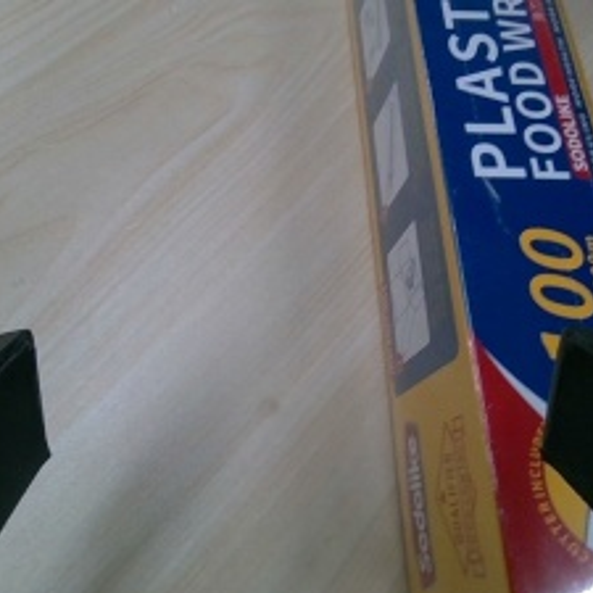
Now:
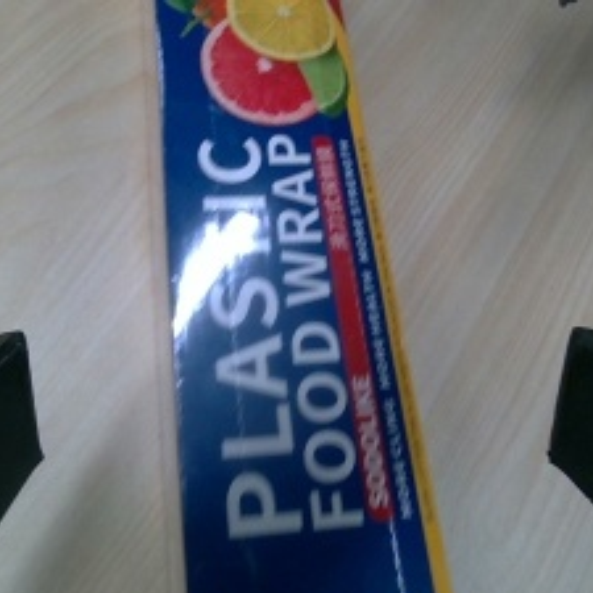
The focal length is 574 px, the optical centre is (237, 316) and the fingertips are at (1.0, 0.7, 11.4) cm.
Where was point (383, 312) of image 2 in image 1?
[573, 66]
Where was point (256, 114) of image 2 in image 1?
out of view
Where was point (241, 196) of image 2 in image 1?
out of view
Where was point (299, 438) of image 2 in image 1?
[519, 125]
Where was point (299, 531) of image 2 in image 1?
[524, 178]
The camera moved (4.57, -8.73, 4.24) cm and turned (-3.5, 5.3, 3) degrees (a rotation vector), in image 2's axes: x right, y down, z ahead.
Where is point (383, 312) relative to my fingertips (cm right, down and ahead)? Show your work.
Match in image 1: (573, 66)
Lens distortion: small
With the camera's turn undone = (573, 66) rotated by (3.5, -5.3, -3) degrees = (500, 20)
Shift in y = 20 - 312 = -292 px
Pixels from centre = 20 - 316 = -296 px
Depth = (focal length * move down - pixels from centre * move ahead) / shift = (574 * (-8.73) - (-296) * 4.24) / (-292) = (-5011.02 - (-1255.04)) / (-292) = -3755.98 / (-292) = 12.9 cm
Right of the camera = (x - centre x) * depth / focal length = (383 - 237) * 12.9 / 574 = 3.3 cm
Down from the camera = (y - centre y) * depth / focal length = (312 - 316) * 12.9 / 574 = -0.1 cm
From the fingertips = (right, down, depth) - fingertips = (3.3, -0.1, 12.9) - (1.0, 0.7, 11.4) = (2.3, -0.8, 1.5) cm
Would closing now pinch that exact spot? no
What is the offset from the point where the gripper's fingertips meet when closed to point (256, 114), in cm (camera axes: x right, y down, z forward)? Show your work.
Match in image 1: out of view, so can't triangulate
Estimated depth: about 13.6 cm
Right of the camera = (x - centre x) * depth / focal length = (256 - 237) * 13.6 / 574 = 0.5 cm
Down from the camera = (y - centre y) * depth / focal length = (114 - 316) * 13.6 / 574 = -4.8 cm
From the fingertips = (right, down, depth) - fingertips = (0.5, -4.8, 13.6) - (1.0, 0.7, 11.4) = (-0.5, -5.5, 2.2) cm
Would closing now pinch that exact spot? no
